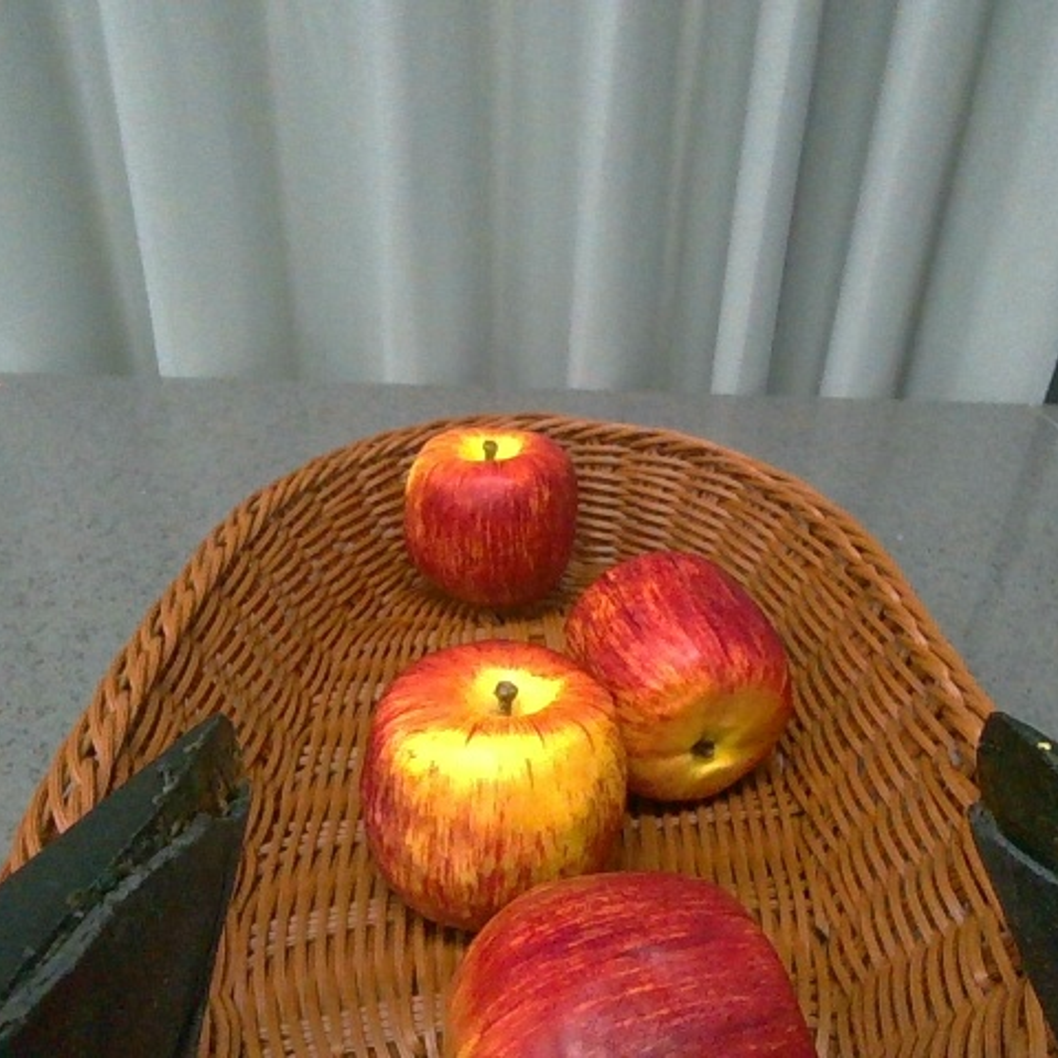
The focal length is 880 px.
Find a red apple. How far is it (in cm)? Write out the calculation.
Location: (631, 964)
Edge pixels: (459, 965), (783, 965)
Span in pixels = 783 - 459 = 324 px
Real span ≈ 6.2 cm
Depth = focal length * real span / span in pixels = 880 * 6.2 / 324 = 16.8 cm
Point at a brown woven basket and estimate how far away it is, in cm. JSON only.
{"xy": [298, 607], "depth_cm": 33.2}
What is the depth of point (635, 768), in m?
0.261
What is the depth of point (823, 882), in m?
0.248
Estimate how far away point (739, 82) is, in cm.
54.7
